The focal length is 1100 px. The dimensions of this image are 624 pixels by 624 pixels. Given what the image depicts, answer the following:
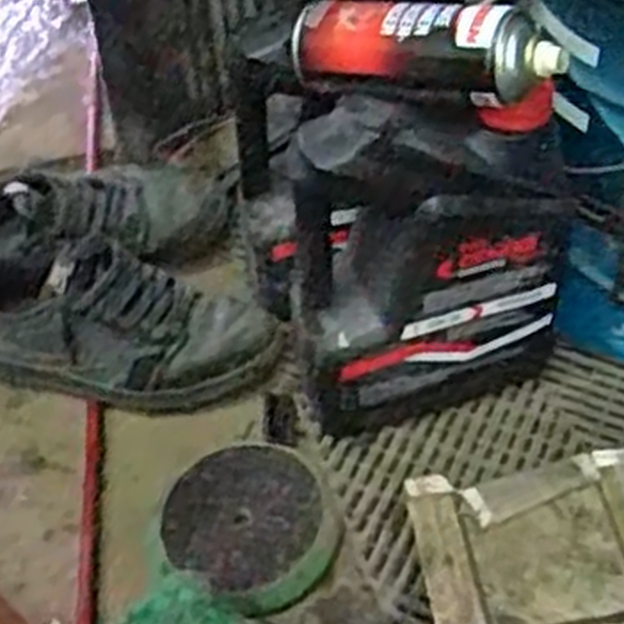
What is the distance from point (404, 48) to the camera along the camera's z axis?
722 mm

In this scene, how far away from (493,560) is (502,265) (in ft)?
0.705

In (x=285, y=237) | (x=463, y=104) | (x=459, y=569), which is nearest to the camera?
(x=463, y=104)

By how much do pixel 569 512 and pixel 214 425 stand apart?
0.978 feet

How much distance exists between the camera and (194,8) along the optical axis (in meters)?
1.036

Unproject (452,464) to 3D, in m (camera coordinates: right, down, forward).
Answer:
(0.111, 0.120, 0.877)

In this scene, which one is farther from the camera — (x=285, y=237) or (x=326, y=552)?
(x=285, y=237)

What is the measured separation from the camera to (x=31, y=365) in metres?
0.945

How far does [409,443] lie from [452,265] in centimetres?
17.2

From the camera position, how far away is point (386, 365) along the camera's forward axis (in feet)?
2.751

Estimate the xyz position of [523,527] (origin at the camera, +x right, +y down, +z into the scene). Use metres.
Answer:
(0.159, 0.161, 0.834)

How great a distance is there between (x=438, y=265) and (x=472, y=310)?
0.175ft

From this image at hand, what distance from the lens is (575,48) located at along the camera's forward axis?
76.4 cm

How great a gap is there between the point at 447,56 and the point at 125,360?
0.389 metres

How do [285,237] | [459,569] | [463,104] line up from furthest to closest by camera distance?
[285,237] > [459,569] > [463,104]

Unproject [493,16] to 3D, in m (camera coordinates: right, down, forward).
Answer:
(0.116, -0.189, 0.687)

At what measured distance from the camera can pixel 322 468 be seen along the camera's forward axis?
35.16 inches

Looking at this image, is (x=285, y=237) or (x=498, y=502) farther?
(x=285, y=237)

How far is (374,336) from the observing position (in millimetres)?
837

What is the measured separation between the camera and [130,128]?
1123 millimetres

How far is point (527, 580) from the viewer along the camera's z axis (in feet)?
2.641

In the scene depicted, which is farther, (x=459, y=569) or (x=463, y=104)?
(x=459, y=569)

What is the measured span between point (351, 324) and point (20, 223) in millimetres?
328
